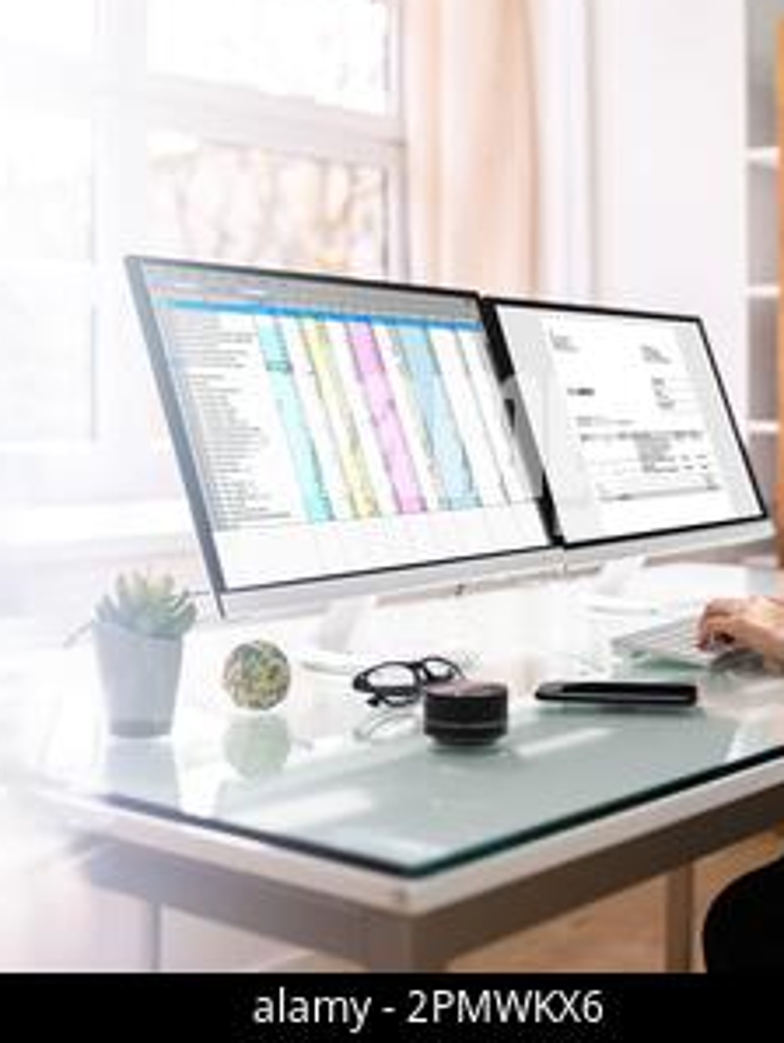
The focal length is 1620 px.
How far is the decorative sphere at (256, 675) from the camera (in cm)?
146.6
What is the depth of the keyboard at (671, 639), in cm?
172.9
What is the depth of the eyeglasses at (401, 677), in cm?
155.1
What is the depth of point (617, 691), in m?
1.478
